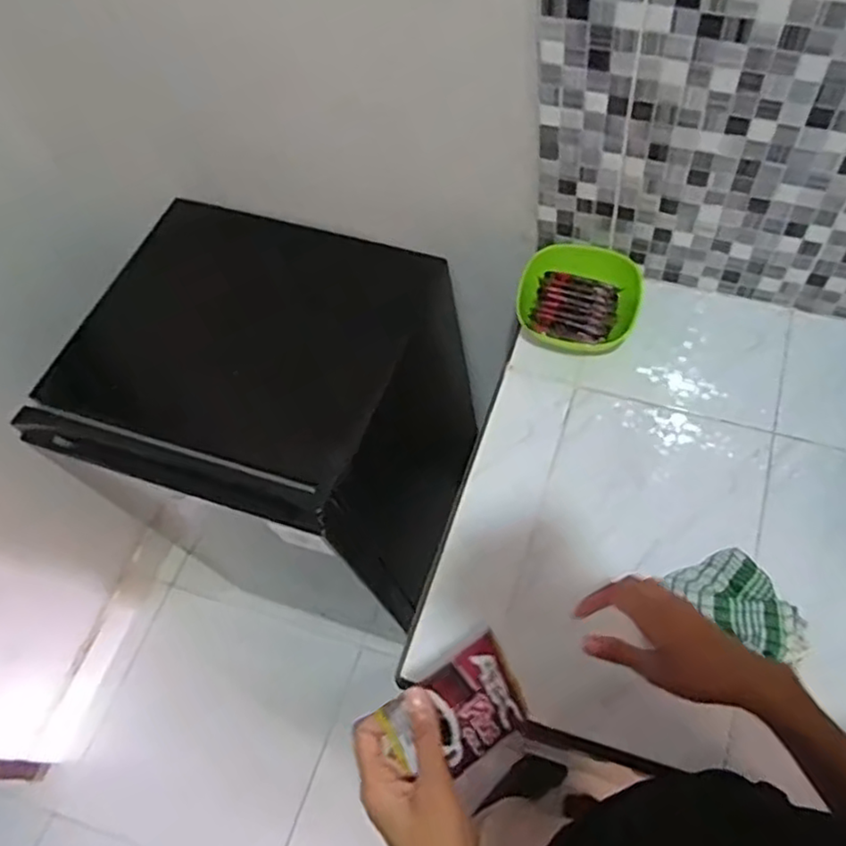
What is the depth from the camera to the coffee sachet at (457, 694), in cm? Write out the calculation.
Edge pixels: (388, 757), (509, 670)
Real span parallel to the image plane: about 10.6 cm
Apparent span = sqrt((509 - 388)^2 + (757 - 670)^2) = 149 px
Focal length: about 690 px
Depth = focal length * real span / apparent span = 690 * 10.6 / 149 = 49.1 cm
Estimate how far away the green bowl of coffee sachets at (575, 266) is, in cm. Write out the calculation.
Edge pixels: (516, 297), (642, 297)
Real span parallel to the image plane: about 16.1 cm
Apparent span = 642 - 516 = 126 px
Depth = focal length * real span / apparent span = 690 * 16.1 / 126 = 88.2 cm
